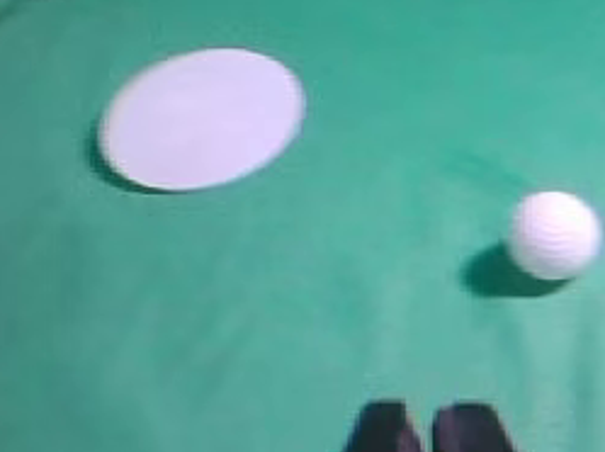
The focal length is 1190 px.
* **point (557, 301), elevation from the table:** 0.0 inches.
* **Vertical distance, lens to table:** 15.1 inches.
